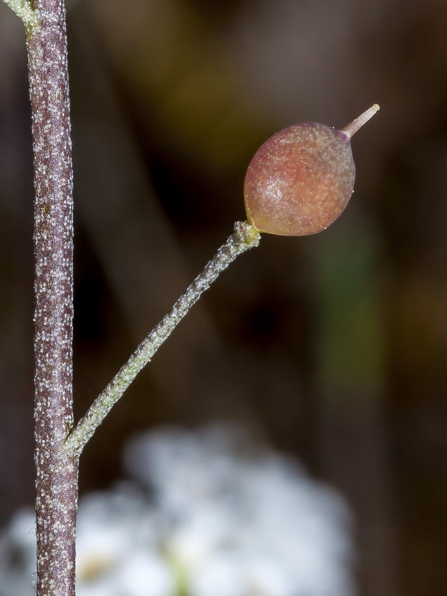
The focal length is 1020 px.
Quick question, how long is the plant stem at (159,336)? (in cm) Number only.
1.0
